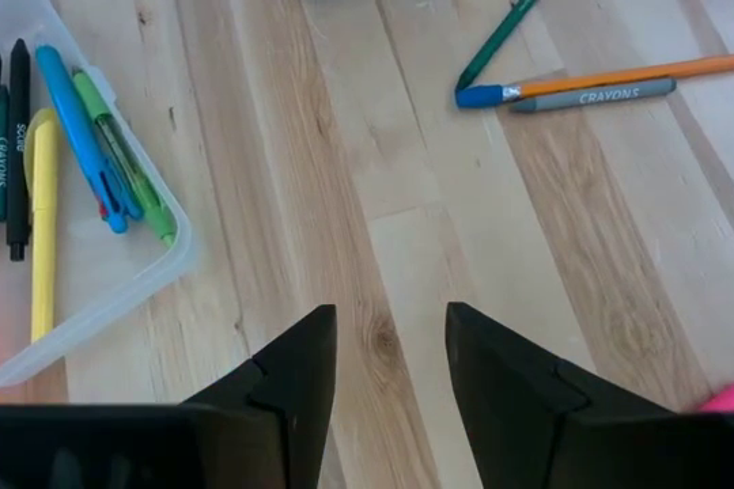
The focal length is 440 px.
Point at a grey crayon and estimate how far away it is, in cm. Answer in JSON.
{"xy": [657, 87], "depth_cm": 23.6}
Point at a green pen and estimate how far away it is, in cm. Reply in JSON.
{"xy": [158, 216], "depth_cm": 23.8}
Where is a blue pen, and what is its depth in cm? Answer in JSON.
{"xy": [101, 177], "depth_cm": 24.0}
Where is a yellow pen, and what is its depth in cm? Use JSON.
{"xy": [44, 131], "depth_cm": 24.7}
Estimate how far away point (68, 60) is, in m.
0.27
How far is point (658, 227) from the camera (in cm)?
22.4
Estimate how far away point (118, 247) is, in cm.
24.3
